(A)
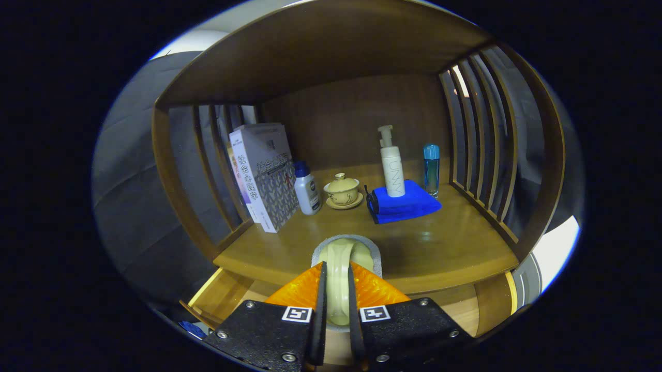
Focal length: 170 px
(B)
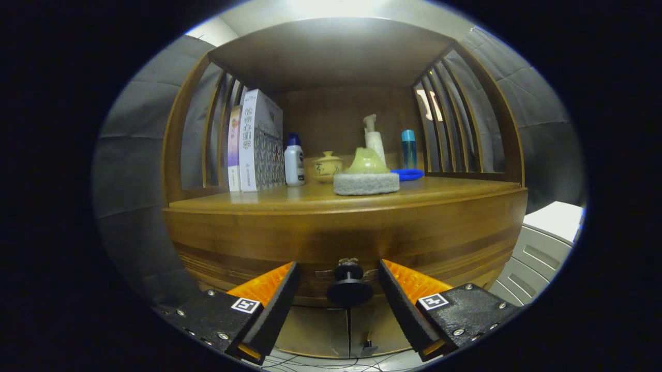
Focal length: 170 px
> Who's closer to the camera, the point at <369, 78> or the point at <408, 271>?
The point at <369, 78> and the point at <408, 271> differ in depth, and the closer of them is the point at <408, 271>.
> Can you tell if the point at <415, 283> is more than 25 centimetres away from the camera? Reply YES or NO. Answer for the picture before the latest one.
NO.
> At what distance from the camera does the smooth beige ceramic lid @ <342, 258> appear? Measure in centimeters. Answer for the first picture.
The depth of the smooth beige ceramic lid @ <342, 258> is 13.7 centimetres.
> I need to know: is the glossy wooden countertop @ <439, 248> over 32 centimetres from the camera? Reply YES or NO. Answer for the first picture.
NO.
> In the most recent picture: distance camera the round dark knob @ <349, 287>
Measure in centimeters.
The distance between the camera and the round dark knob @ <349, 287> comes out to 11.0 centimetres.
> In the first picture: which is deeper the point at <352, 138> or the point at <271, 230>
When the point at <352, 138> and the point at <271, 230> are compared by camera distance, the farther is the point at <352, 138>.
